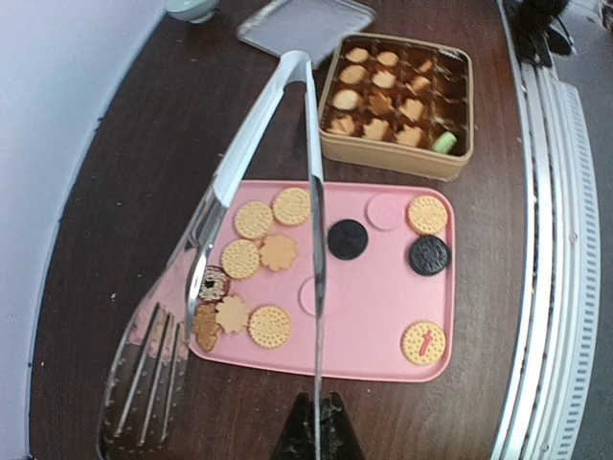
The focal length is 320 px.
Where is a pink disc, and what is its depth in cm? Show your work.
Position in the image: (384, 208)
Opposite edges: (366, 212), (403, 212)
Apparent size = 403 − 366 = 37 px
Physical size ≈ 4.4 cm
Distance from the camera = focal length × physical size / apparent size = 320 × 4.4 / 37 = 38.1 cm
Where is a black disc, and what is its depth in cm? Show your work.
Position in the image: (348, 235)
Opposite edges: (347, 219), (347, 260)
Apparent size = 260 − 219 = 41 px
Physical size ≈ 4.6 cm
Distance from the camera = focal length × physical size / apparent size = 320 × 4.6 / 41 = 35.9 cm
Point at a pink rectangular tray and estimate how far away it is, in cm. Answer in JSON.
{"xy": [375, 296], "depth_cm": 35.1}
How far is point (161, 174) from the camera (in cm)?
42.9
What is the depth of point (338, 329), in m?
0.346
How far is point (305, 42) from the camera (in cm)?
45.9
